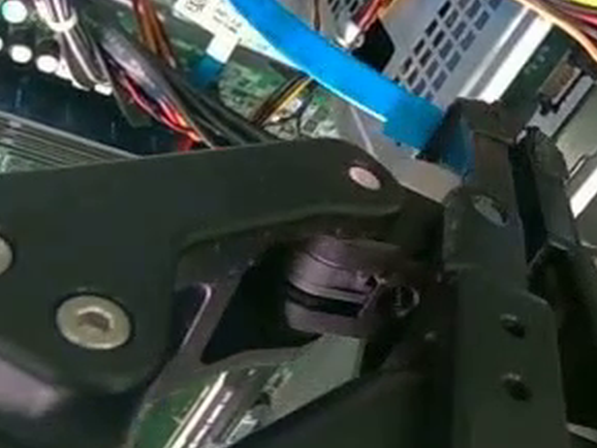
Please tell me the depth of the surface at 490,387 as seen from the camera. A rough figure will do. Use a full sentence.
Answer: The camera sees the surface at 490,387 at a depth of 0.08 metres.
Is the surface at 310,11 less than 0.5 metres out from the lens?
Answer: yes
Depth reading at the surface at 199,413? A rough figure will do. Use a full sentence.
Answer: The camera sees the surface at 199,413 at a depth of 0.34 metres.
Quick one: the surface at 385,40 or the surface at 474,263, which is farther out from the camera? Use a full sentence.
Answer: Between the surface at 474,263 and the surface at 385,40, the more distant from the lens is the surface at 385,40.
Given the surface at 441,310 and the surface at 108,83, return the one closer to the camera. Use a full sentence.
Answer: From the camera's viewpoint, the closer of the surface at 441,310 and the surface at 108,83 is the surface at 441,310.
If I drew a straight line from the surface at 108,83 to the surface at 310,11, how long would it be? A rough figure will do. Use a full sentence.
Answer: As the crow flies, the surface at 108,83 to the surface at 310,11 is 0.08 metres.
